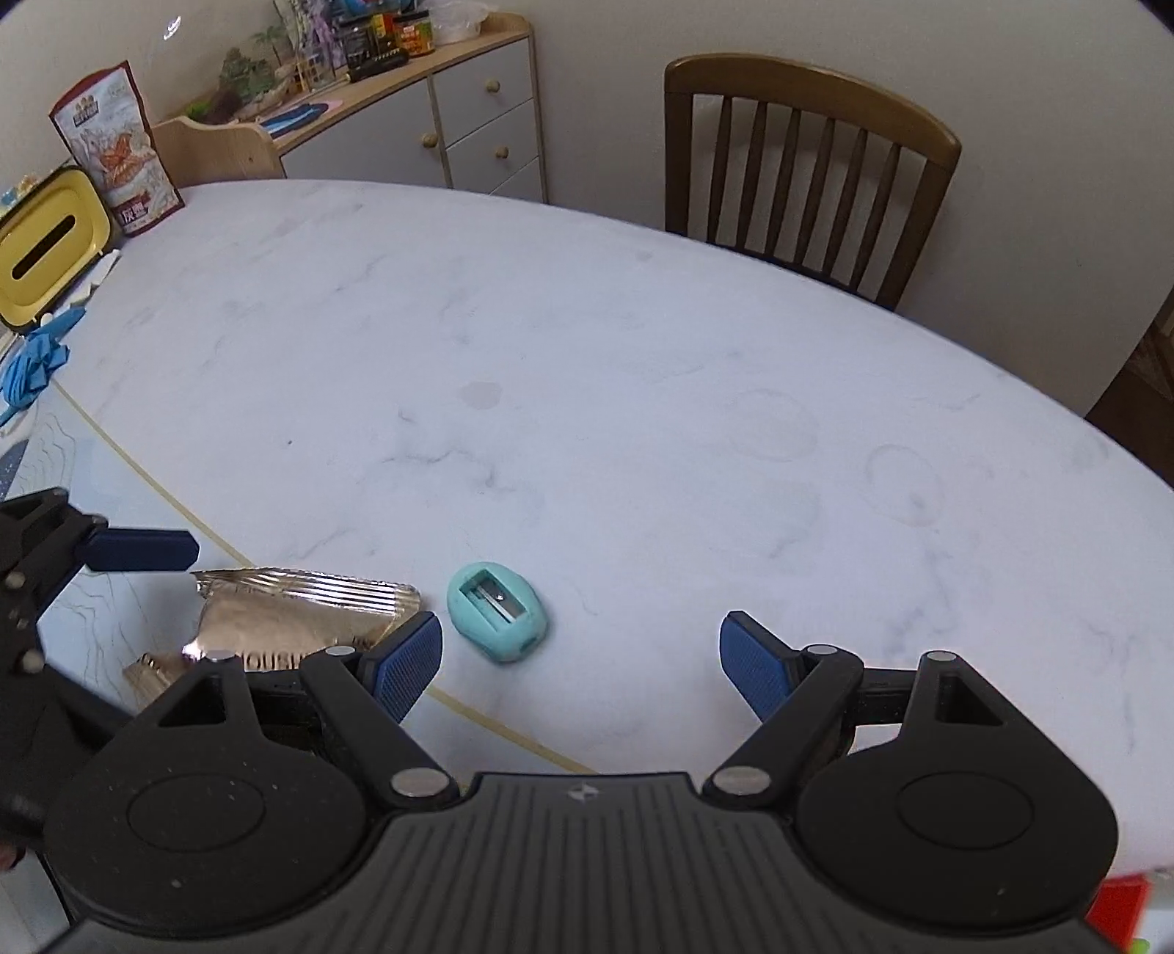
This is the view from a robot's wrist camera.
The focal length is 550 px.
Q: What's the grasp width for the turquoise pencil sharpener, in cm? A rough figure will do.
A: 4 centimetres
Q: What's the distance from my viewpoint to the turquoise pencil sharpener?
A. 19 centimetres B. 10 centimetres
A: A
